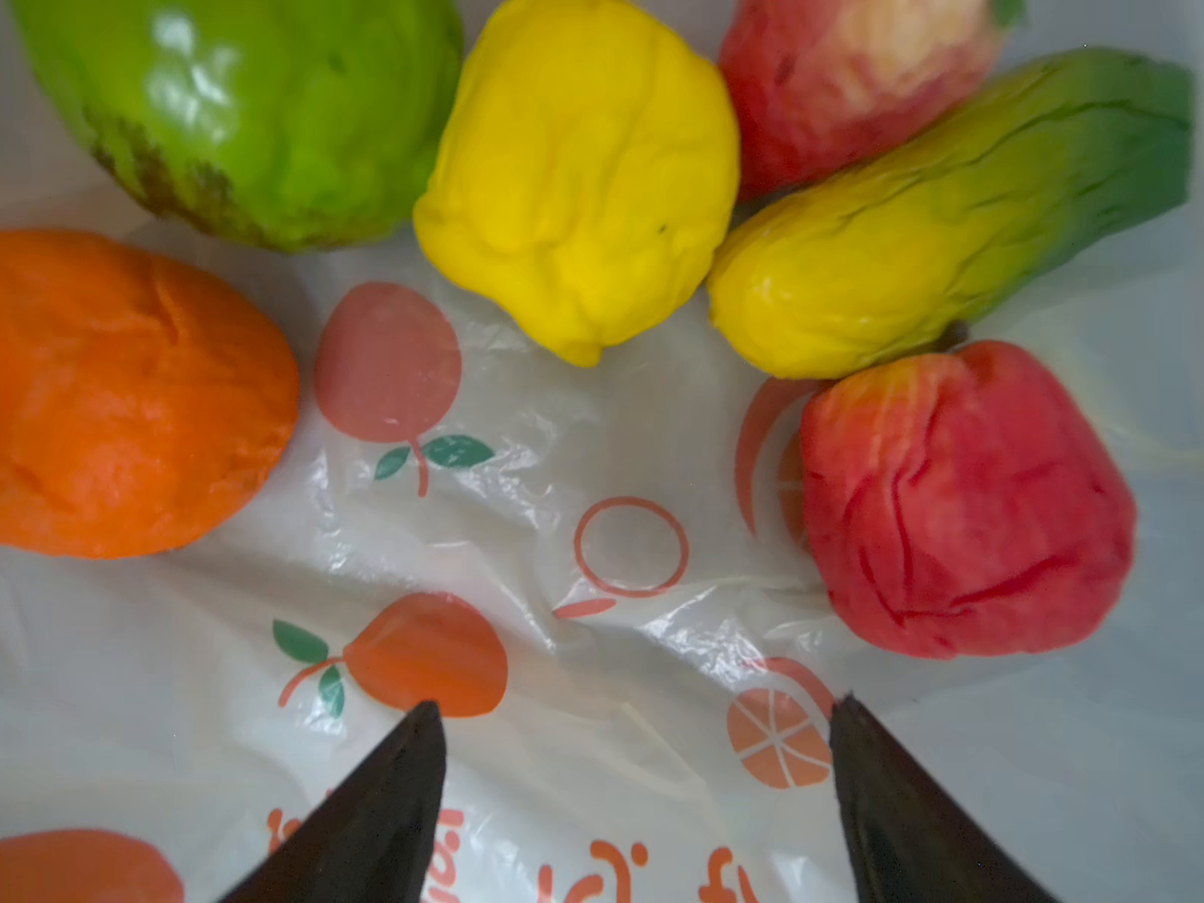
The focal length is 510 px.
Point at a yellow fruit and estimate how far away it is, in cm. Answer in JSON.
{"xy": [571, 214], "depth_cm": 9.5}
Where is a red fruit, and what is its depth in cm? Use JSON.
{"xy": [967, 494], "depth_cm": 10.3}
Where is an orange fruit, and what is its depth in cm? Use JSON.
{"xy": [114, 378], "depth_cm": 10.4}
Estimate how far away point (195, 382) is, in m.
0.11
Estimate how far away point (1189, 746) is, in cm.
17.3
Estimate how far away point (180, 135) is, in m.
0.09
